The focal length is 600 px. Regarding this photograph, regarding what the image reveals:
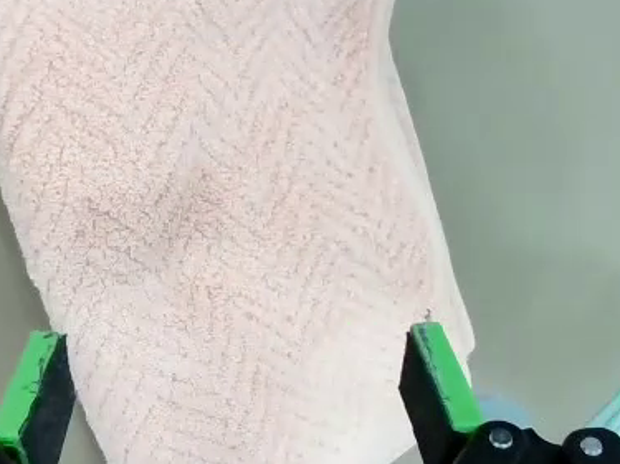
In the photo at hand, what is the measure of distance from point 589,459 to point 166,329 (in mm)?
165

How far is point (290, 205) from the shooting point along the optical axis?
250 millimetres

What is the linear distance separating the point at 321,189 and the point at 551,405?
304 mm

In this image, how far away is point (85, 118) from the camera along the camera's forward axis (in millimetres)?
207

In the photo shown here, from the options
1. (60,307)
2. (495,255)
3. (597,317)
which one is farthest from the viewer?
(597,317)

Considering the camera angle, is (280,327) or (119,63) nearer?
(119,63)

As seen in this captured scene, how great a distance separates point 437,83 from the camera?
1.218ft

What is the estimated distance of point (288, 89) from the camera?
9.88 inches

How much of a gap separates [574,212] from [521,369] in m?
0.13

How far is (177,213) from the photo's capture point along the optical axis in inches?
8.76

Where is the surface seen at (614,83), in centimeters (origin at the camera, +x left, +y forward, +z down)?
(-29.1, 50.6, -13.2)

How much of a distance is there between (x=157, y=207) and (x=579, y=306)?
375mm

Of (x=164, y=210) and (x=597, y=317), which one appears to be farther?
(x=597, y=317)

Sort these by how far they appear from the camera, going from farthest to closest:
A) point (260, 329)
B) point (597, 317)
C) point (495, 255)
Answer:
point (597, 317)
point (495, 255)
point (260, 329)

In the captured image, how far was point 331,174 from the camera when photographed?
26.4cm

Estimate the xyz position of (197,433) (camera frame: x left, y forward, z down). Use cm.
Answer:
(4.2, 22.5, 8.0)

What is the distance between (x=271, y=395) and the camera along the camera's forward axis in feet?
0.79

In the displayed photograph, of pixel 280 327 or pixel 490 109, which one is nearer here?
pixel 280 327

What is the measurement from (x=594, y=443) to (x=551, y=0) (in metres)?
0.45

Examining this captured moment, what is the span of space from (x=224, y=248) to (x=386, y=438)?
0.12m

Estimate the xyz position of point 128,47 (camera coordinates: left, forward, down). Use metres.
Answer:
(0.068, 0.212, -0.070)

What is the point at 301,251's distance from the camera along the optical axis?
253mm

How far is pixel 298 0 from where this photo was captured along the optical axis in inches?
10.29
